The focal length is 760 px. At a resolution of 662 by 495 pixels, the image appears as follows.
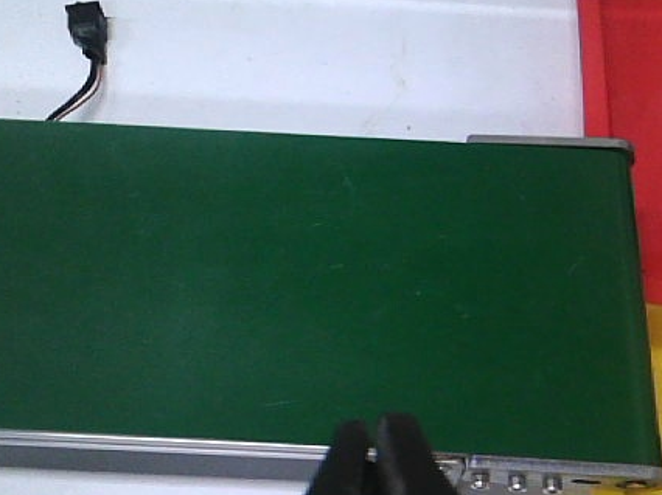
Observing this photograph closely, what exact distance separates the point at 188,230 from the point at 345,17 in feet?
0.710

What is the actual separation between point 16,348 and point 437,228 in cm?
18.4

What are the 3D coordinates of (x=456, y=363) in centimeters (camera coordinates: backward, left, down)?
(-31.2, -5.2, 4.8)

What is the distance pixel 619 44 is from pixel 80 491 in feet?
1.304

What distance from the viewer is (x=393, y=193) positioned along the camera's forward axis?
0.350 meters

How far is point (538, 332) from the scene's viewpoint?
0.317 m

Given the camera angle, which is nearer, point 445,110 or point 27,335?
point 27,335

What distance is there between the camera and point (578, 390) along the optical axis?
30.4 cm

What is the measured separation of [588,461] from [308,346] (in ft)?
0.393

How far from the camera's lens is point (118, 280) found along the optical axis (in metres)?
0.335

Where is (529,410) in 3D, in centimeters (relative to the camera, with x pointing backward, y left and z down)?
(-30.1, -7.9, 6.5)

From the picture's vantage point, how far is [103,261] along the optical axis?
340mm

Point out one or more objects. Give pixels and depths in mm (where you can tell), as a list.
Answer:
- red tray (656,72): 465 mm
- wire (84,33)

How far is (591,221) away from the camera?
0.339m

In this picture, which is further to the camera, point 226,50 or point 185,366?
point 226,50

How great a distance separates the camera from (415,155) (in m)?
0.358

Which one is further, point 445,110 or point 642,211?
point 445,110

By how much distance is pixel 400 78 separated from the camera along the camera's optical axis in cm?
47.0
